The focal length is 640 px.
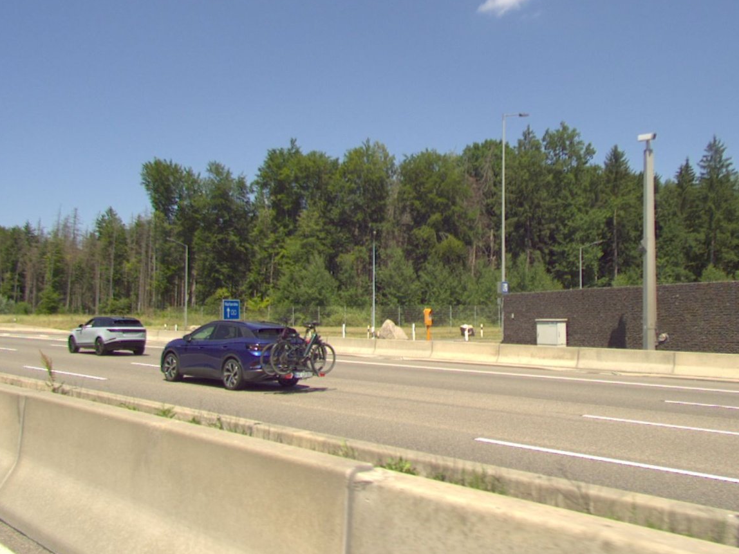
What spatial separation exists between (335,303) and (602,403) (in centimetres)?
6279

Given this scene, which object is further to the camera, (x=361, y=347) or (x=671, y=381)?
(x=671, y=381)

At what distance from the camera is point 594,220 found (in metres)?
75.0

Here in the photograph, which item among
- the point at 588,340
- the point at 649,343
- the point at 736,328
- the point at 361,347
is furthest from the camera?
the point at 588,340

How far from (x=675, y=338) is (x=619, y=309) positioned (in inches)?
104

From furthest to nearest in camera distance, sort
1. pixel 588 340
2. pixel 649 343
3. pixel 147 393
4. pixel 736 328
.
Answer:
pixel 588 340
pixel 649 343
pixel 736 328
pixel 147 393

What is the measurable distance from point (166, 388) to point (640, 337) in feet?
62.2

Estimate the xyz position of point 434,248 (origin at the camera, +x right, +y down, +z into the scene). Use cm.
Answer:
(742, -311, 7169)

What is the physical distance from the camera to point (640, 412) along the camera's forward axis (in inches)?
488

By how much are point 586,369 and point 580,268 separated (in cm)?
5125

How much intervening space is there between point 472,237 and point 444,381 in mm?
60698

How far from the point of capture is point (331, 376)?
1291 centimetres

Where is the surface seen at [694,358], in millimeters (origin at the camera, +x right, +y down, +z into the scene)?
(10779, 2636, 20730)

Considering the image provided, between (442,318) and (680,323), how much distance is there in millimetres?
45437

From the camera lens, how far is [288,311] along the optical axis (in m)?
73.1

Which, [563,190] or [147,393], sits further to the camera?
[563,190]

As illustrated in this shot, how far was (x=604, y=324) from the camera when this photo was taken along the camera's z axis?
2734cm

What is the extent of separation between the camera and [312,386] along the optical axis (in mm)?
13051

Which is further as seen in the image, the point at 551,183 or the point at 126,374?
the point at 551,183

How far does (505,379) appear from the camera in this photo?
20045 mm

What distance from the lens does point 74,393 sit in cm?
1464

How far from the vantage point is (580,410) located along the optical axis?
41.2ft

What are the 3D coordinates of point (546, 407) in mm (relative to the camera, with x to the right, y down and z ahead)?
(3648, 2615, 13006)
